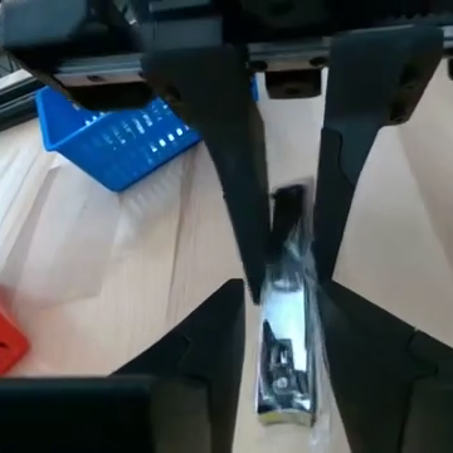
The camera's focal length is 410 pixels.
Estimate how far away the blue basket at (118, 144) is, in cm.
26.3
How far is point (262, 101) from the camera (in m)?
0.301
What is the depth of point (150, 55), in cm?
11.6
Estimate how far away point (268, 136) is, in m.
0.270
